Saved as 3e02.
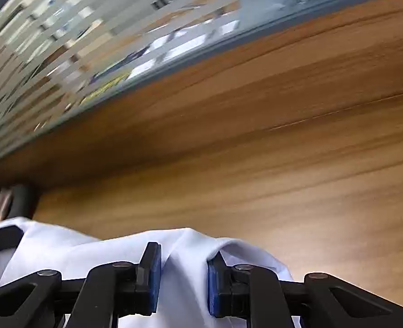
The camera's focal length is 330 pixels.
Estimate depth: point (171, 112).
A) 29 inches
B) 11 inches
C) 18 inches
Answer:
C) 18 inches
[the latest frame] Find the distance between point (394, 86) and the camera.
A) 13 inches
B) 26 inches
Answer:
A) 13 inches
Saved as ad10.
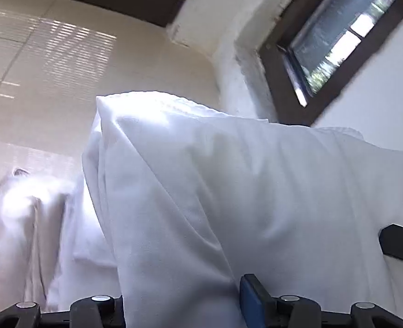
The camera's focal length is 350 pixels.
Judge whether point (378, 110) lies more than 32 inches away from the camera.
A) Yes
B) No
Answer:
B) No
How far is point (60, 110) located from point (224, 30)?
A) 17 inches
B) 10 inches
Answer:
A) 17 inches
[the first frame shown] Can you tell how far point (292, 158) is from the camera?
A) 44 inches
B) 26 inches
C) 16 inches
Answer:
C) 16 inches
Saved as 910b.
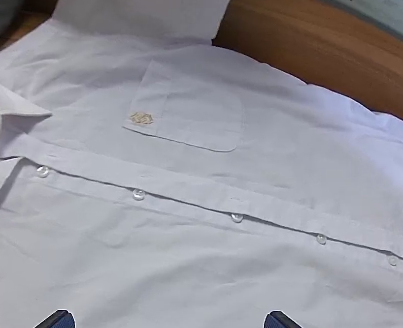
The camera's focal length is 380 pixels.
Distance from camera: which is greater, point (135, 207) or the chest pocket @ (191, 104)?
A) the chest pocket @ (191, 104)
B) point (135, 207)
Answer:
A) the chest pocket @ (191, 104)
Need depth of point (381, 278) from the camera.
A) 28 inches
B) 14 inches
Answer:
B) 14 inches
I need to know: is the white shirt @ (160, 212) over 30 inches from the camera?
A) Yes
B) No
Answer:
B) No
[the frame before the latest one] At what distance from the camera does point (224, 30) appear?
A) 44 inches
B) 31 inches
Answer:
B) 31 inches
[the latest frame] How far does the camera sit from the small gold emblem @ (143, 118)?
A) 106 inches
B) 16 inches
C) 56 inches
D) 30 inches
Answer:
B) 16 inches
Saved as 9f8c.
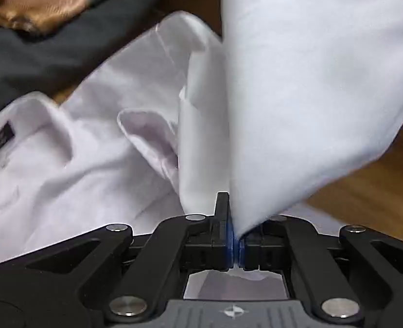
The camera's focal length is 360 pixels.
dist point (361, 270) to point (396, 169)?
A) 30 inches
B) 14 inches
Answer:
B) 14 inches
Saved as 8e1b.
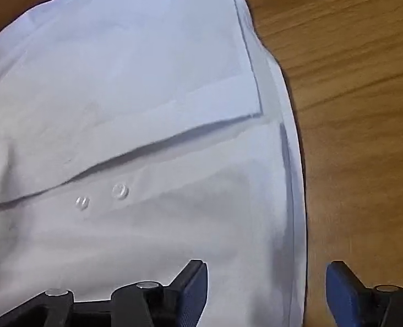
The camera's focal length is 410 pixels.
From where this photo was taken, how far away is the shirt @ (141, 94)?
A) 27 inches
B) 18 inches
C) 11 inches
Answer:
C) 11 inches
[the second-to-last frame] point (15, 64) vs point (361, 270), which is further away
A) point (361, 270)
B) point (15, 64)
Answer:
B) point (15, 64)
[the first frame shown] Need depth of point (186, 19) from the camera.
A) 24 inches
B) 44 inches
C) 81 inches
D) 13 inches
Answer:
D) 13 inches
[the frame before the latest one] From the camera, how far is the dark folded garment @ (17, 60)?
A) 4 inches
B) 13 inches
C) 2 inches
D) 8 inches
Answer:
B) 13 inches
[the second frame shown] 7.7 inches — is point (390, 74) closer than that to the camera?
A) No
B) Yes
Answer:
A) No
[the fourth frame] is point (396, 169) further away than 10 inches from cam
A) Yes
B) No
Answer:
A) Yes
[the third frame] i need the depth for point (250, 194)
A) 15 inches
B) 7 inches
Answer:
A) 15 inches
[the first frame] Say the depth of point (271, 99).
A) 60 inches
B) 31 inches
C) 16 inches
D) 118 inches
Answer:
C) 16 inches
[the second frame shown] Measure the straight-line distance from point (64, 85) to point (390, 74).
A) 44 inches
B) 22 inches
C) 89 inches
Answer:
B) 22 inches
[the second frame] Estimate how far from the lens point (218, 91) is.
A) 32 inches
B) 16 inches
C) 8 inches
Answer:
A) 32 inches
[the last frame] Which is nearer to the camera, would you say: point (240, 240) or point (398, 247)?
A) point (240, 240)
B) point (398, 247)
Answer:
B) point (398, 247)
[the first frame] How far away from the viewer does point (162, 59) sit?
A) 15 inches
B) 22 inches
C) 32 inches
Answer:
A) 15 inches
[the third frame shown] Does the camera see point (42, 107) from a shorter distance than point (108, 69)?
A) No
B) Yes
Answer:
B) Yes
